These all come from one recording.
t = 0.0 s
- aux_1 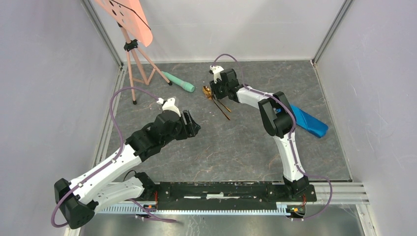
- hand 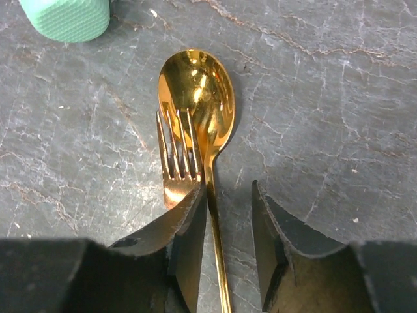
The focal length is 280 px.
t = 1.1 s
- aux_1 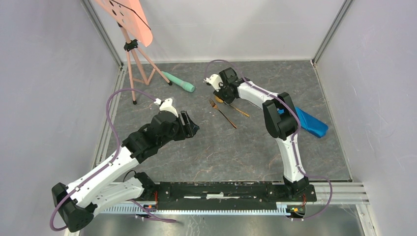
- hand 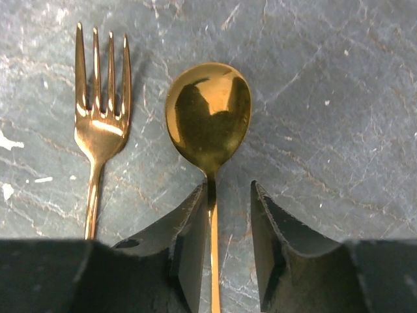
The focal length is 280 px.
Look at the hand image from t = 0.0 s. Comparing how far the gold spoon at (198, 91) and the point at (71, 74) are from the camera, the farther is the point at (71, 74).
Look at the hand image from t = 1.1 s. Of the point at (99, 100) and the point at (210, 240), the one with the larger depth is the point at (210, 240).
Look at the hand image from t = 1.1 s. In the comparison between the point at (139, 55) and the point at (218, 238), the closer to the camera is the point at (139, 55).
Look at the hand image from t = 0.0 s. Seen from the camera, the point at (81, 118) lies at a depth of 17.4 centimeters.
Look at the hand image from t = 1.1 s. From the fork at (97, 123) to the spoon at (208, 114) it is 5.1 centimeters.
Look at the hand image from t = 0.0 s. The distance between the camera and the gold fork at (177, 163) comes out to 15.7 centimeters.
